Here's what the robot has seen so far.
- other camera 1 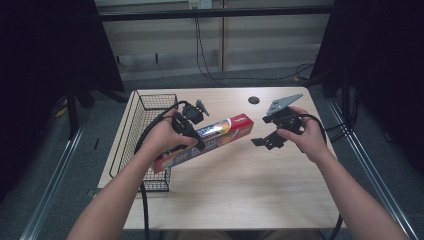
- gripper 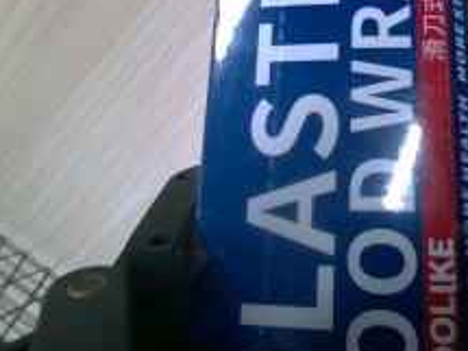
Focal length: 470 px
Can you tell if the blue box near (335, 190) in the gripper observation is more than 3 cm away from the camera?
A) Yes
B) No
A

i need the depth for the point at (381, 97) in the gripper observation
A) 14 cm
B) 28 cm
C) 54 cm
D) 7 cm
D

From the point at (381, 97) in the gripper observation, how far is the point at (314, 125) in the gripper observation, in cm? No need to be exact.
1 cm

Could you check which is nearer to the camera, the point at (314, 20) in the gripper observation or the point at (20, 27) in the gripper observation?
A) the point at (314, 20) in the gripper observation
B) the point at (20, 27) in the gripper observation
A

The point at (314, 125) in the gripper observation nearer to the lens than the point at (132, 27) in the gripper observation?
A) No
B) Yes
B

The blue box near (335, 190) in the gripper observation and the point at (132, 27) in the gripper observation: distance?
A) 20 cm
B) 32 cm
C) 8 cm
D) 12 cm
A

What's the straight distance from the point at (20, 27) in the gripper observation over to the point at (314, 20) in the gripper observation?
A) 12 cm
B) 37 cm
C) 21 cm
C

